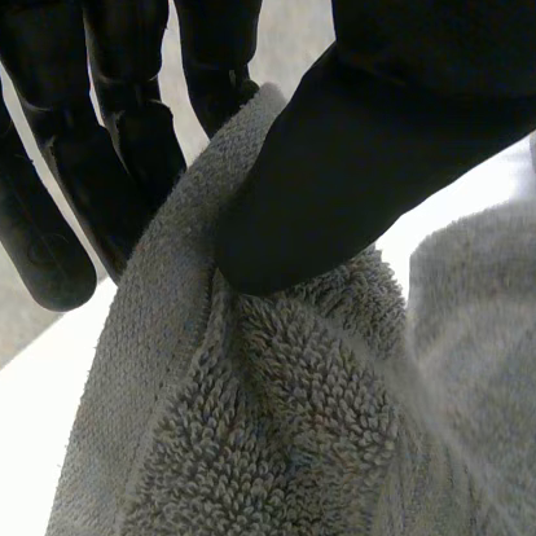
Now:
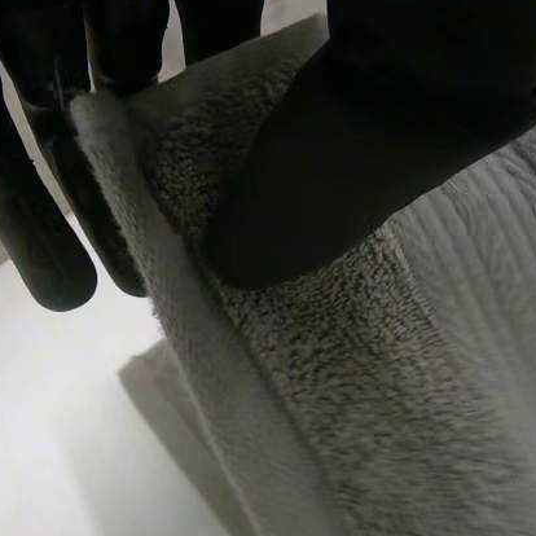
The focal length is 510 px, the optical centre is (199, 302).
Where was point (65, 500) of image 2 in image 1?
out of view
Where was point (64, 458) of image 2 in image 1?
out of view
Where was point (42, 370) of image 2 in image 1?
out of view
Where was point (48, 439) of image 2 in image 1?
out of view
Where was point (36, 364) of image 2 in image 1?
out of view
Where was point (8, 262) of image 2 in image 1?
out of view
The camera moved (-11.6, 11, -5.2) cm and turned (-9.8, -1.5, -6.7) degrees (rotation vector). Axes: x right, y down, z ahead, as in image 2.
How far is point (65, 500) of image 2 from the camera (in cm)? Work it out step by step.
In image 1: out of view, so can't triangulate
Depth by eye ≈ 30.1 cm
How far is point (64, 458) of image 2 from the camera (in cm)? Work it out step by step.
In image 1: out of view, so can't triangulate
Depth by eye ≈ 32.9 cm
